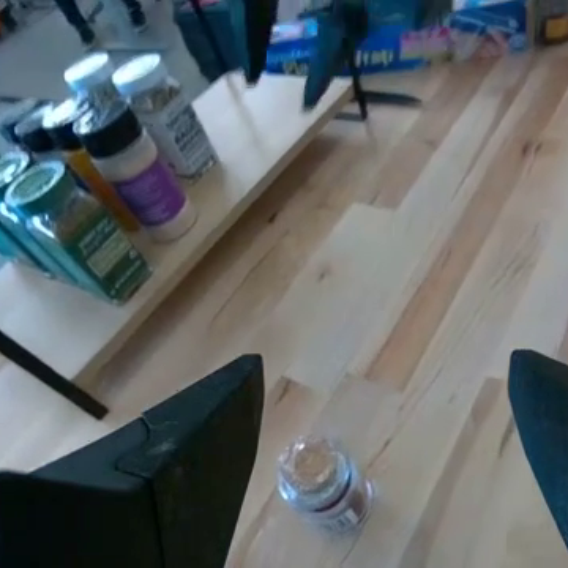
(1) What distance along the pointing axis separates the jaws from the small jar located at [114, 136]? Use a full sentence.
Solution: Only counting the approach direction, the small jar located at [114, 136] is forward of the fingertip plane by 28.7 centimeters.
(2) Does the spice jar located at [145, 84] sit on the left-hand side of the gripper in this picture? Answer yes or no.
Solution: Yes
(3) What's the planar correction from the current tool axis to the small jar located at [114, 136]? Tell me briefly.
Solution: It's 17.0 centimeters to the left and 3.3 centimeters up.
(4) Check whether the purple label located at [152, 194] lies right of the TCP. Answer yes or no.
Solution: No
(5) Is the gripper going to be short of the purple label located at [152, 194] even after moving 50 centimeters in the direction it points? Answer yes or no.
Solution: No
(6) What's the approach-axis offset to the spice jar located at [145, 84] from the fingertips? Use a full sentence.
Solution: Along where the gripper points, the separation between its tips and the spice jar located at [145, 84] is 34.8 centimeters.
